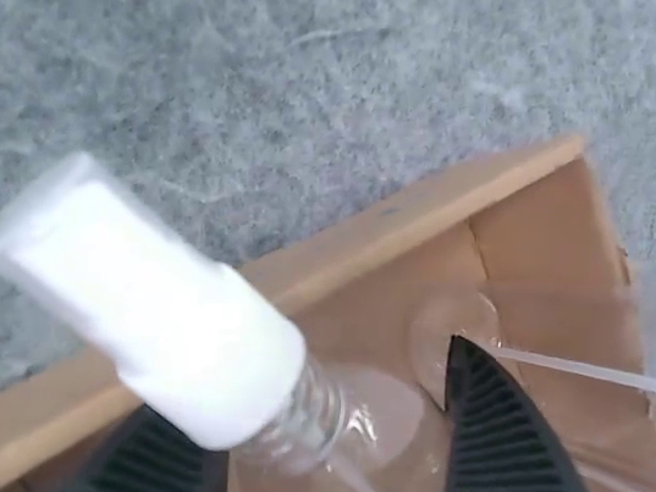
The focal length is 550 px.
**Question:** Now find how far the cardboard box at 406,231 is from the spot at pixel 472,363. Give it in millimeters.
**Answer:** 33

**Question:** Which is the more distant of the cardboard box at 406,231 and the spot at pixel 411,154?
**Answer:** spot at pixel 411,154

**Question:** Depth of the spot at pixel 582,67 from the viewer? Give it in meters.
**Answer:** 0.219

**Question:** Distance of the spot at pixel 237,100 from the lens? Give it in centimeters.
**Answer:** 16.1

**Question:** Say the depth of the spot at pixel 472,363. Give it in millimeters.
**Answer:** 120

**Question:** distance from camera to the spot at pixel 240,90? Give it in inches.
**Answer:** 6.3

